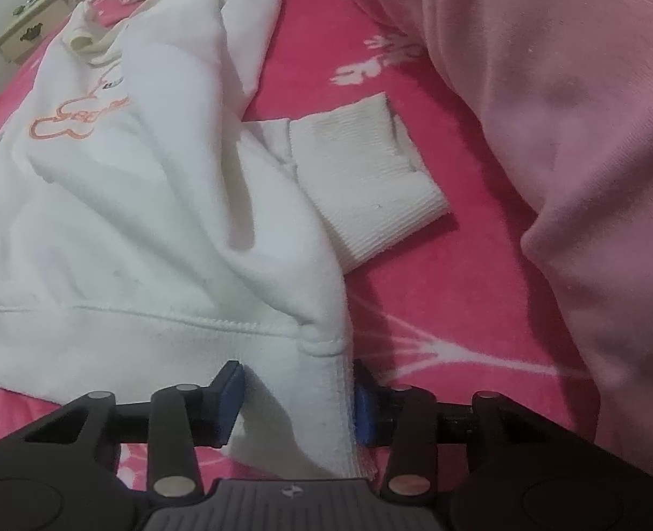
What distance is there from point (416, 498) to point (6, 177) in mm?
476

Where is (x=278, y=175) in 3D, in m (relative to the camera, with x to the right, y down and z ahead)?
(-0.019, -0.036, 0.157)

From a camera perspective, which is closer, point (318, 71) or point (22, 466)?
point (22, 466)

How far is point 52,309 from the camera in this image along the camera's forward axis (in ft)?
0.696

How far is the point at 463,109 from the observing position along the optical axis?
19.6cm

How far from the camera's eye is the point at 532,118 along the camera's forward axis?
8.1cm

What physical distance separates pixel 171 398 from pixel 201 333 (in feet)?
0.241

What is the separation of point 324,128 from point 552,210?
14.0cm

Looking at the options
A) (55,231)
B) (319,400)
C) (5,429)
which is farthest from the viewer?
(55,231)

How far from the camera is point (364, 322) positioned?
16.2cm

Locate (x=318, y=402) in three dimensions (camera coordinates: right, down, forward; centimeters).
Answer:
(-0.2, 4.4, 12.4)

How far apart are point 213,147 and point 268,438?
0.119 m

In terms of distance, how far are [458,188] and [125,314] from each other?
0.576 feet

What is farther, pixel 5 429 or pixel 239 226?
pixel 5 429

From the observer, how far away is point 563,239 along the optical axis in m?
0.076

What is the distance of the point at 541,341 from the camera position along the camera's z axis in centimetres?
13.7

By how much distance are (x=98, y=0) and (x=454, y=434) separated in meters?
0.969

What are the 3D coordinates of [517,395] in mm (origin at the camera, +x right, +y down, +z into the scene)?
(71, 47, 131)

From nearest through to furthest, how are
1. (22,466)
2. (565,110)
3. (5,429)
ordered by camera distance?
1. (22,466)
2. (565,110)
3. (5,429)

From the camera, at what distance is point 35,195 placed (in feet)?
0.937

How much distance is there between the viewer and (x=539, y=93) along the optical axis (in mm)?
75

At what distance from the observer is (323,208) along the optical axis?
0.572ft

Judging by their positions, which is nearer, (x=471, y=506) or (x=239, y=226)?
(x=471, y=506)
